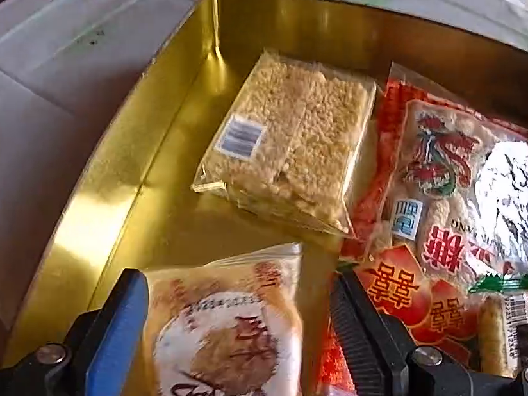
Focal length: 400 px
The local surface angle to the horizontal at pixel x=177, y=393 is 2 degrees.
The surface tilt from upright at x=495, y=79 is 11 degrees.
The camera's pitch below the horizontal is 57 degrees.
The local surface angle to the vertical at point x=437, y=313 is 79 degrees.
